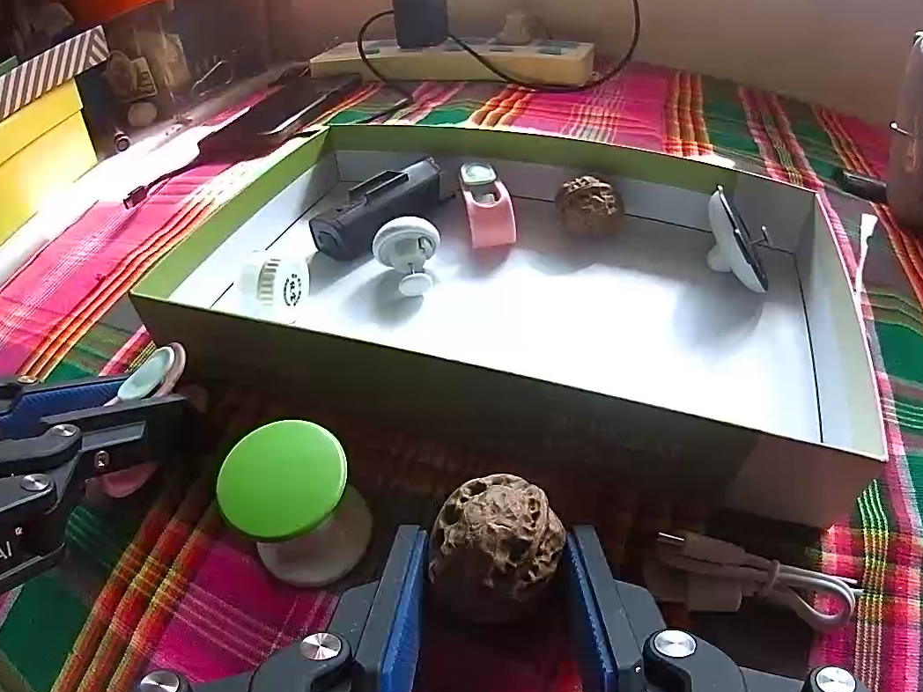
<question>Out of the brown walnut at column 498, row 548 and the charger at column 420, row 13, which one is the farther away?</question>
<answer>It's the charger.</answer>
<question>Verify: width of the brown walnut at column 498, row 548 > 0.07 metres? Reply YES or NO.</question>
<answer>NO</answer>
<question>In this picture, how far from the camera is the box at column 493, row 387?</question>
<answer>Roughly 133 millimetres from the viewpoint.</answer>
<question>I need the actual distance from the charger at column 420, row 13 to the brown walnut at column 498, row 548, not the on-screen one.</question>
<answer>That's roughly 470 millimetres.</answer>
